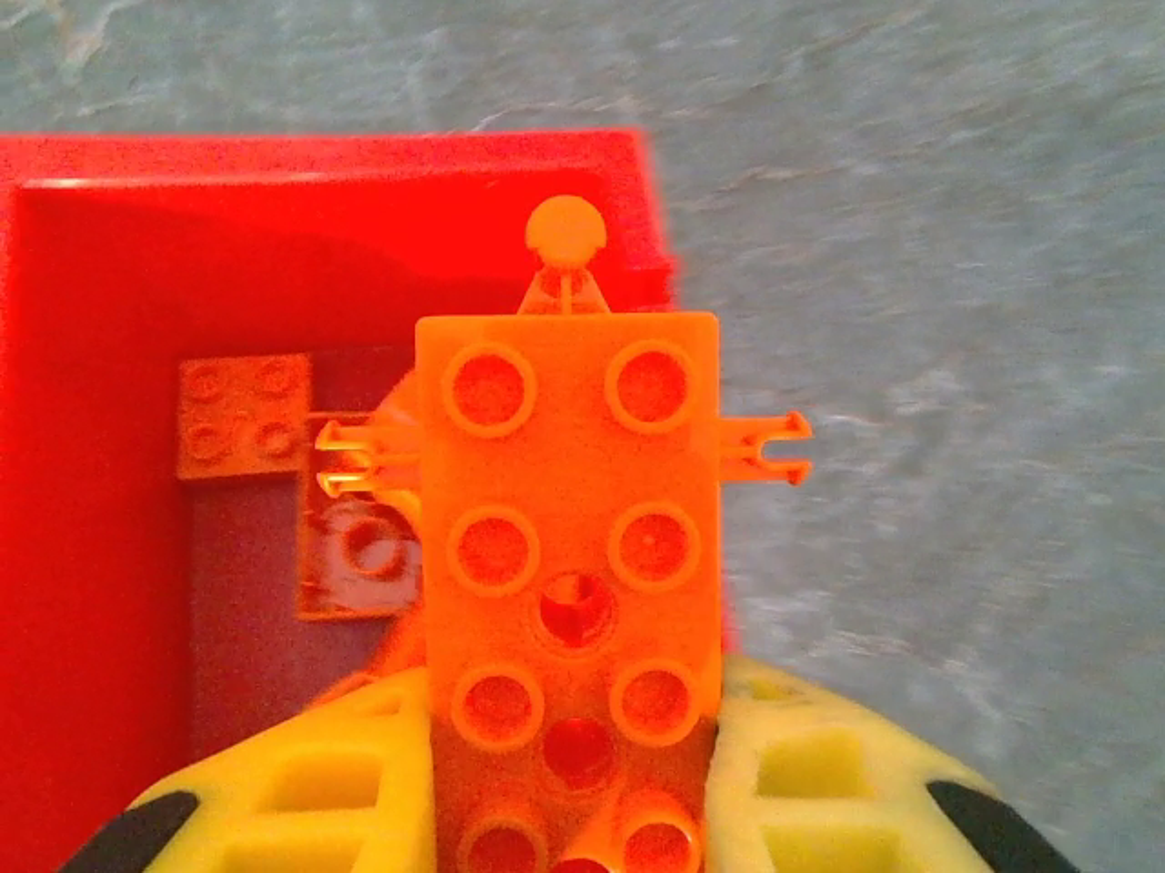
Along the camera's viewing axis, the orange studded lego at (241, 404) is 0.18 metres out.
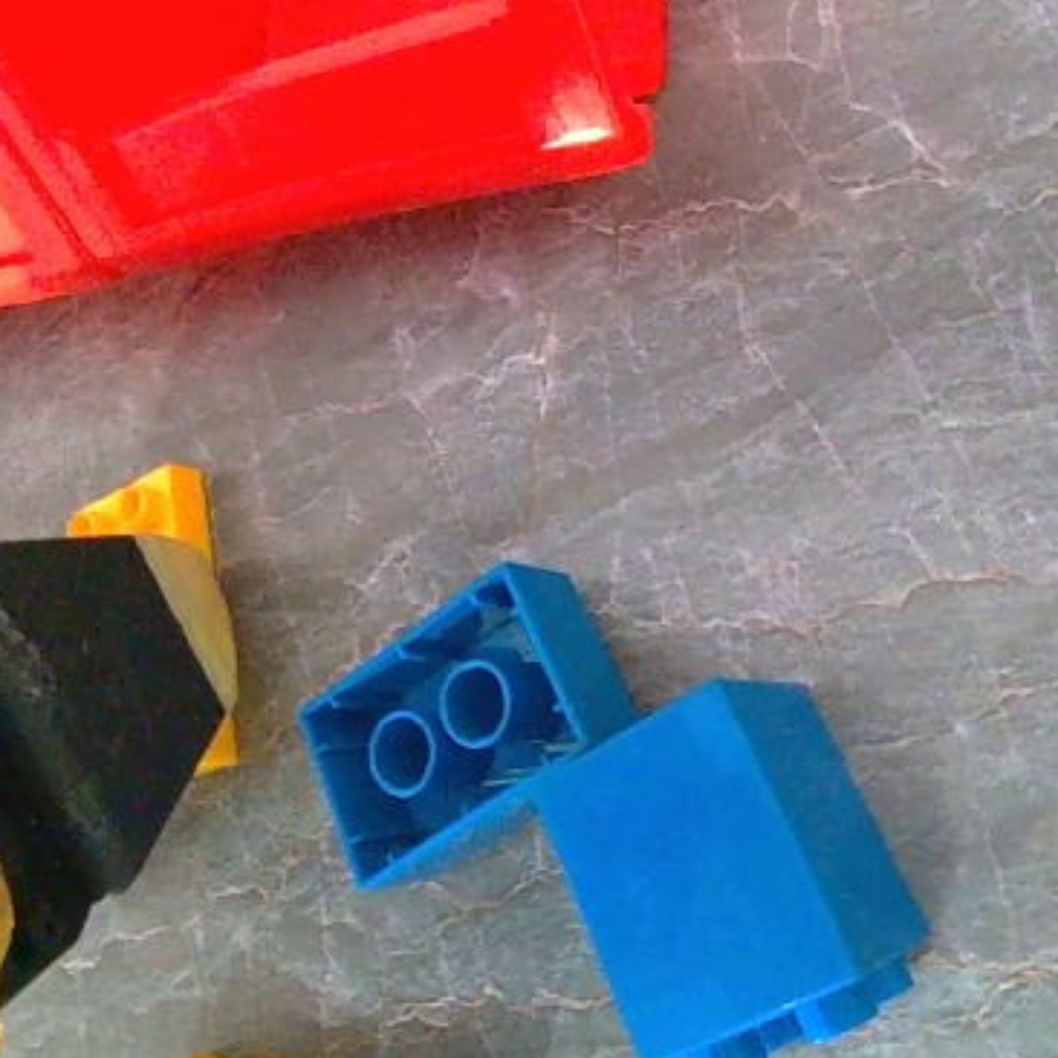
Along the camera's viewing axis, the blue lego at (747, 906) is 0.13 metres out.
